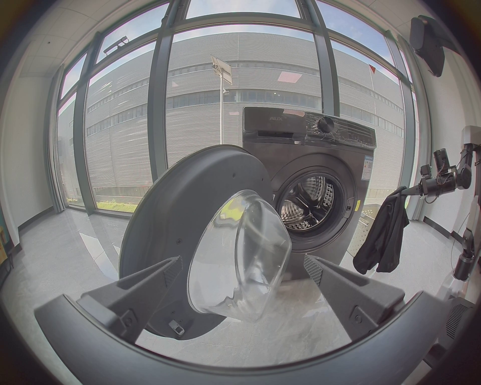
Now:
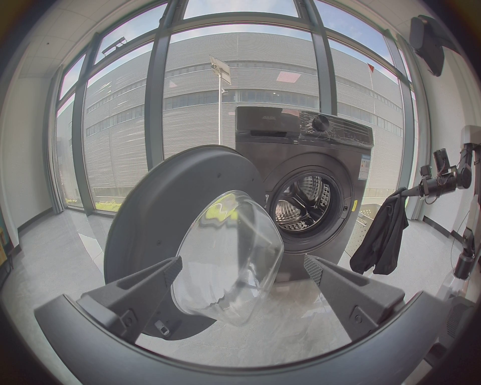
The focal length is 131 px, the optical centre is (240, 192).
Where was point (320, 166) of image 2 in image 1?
[324, 166]
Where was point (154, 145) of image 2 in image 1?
[157, 145]
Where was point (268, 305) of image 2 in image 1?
[272, 304]
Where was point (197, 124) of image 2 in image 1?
[200, 124]
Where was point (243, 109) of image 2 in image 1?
[250, 109]
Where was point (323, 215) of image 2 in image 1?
[327, 215]
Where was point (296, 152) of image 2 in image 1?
[302, 152]
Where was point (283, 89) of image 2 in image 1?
[286, 90]
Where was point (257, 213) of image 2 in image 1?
[267, 212]
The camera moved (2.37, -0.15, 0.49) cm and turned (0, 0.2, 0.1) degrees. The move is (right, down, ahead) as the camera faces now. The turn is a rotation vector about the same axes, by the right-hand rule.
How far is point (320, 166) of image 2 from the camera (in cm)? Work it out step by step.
In image 1: (324, 166)
Lens distortion: too large to triangulate
Estimated depth ≈ 44.8 cm
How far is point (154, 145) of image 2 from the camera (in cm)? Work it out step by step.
In image 1: (157, 145)
Lens distortion: too large to triangulate
Estimated depth ≈ 95.6 cm
